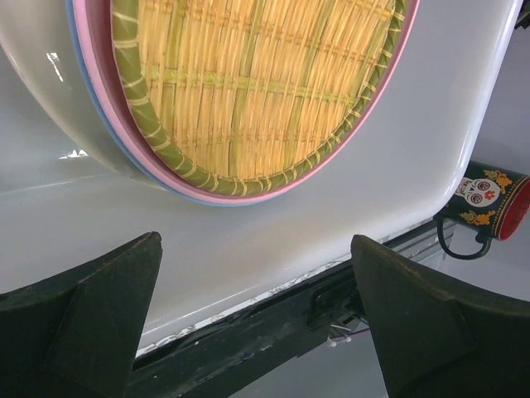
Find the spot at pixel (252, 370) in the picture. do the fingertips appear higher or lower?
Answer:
The fingertips are higher in the picture.
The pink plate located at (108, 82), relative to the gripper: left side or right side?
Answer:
From what I can see, left.
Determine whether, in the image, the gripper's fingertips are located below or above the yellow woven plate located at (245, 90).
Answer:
In the image, the gripper's fingertips are below the yellow woven plate located at (245, 90).
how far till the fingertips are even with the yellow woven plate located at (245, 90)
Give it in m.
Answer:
0.073 metres in the pointing direction.
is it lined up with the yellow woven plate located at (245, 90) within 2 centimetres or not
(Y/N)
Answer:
N
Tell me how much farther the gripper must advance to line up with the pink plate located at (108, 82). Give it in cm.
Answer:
2.8 centimetres ahead.
